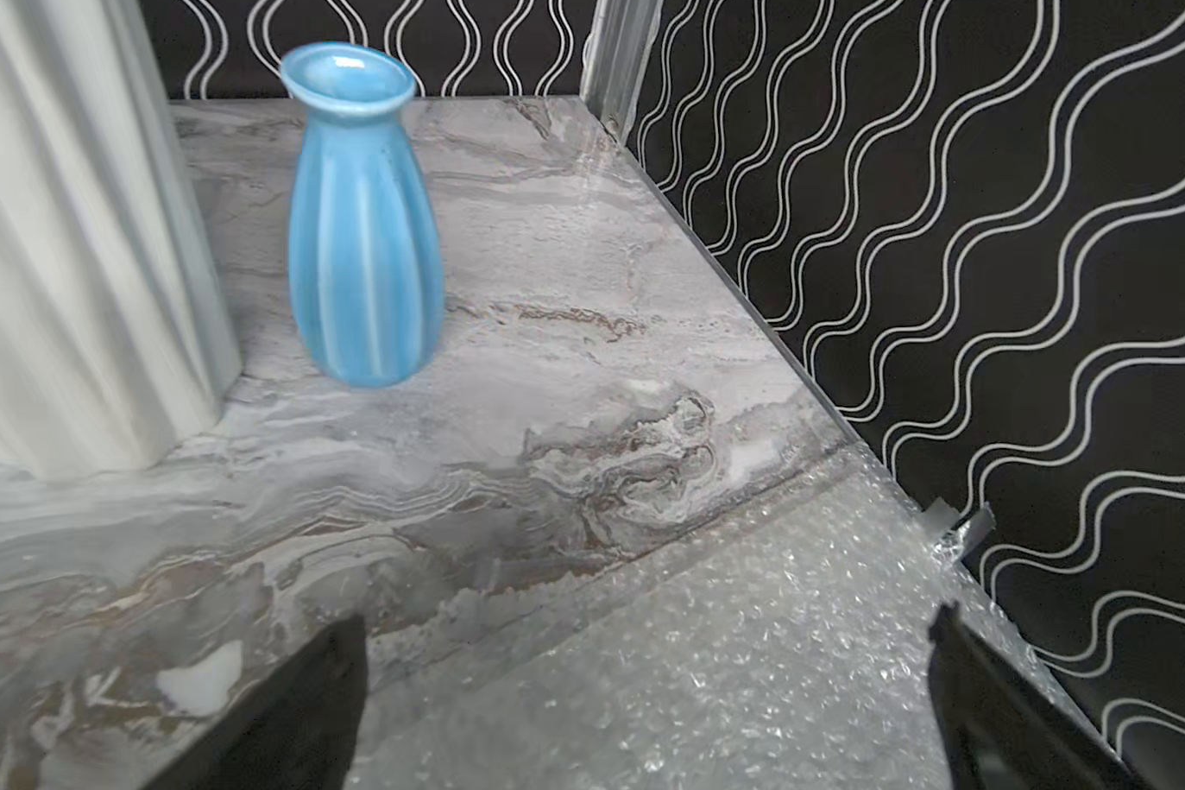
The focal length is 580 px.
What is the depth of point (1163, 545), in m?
0.244
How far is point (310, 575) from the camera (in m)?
0.207
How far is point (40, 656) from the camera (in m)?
0.172
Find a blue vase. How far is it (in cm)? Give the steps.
Location: (364, 225)
Opposite edges: (357, 45), (370, 388)
Size in pixels = √((370 − 357)² + (388 − 45)²) = 343 px
Real size ≈ 12.6 cm
Distance from the camera = focal length × real size / size in pixels = 580 × 12.6 / 343 = 21.3 cm
